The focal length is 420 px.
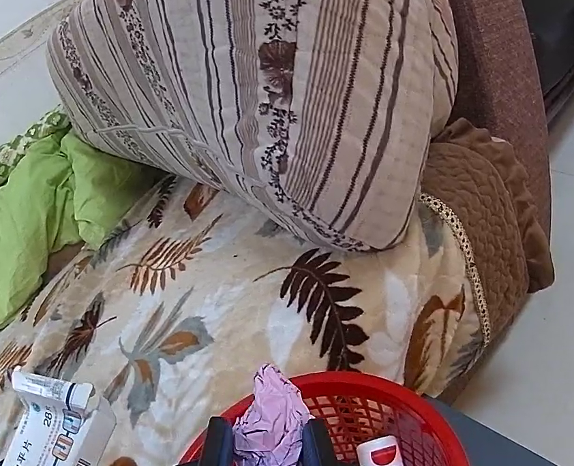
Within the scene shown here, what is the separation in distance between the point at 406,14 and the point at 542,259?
0.345 m

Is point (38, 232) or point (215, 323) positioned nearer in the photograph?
point (215, 323)

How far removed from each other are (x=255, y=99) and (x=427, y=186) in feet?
0.687

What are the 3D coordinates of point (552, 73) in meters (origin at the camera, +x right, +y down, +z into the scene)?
(0.741, -0.491, 0.955)

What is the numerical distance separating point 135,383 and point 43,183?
61.0 cm

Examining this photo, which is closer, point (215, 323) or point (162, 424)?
point (162, 424)

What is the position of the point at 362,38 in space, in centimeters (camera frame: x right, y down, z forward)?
(5.0, -13.1, 25.5)

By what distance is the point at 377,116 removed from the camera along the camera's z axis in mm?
284

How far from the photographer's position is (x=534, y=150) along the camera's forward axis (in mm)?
561

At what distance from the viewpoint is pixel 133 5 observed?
0.385 meters

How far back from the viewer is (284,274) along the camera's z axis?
406 millimetres

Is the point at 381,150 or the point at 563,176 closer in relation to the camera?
the point at 381,150

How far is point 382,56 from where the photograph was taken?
0.268m

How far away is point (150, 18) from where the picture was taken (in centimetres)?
36.9

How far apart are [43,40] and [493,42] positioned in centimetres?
113.3

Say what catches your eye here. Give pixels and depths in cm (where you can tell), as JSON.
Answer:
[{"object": "crumpled lilac paper wad", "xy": [270, 441], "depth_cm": 11.5}, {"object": "round red plastic mesh basket", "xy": [446, 454]}]

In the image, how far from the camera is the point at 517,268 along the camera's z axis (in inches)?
17.64

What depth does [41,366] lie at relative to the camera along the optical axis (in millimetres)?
493
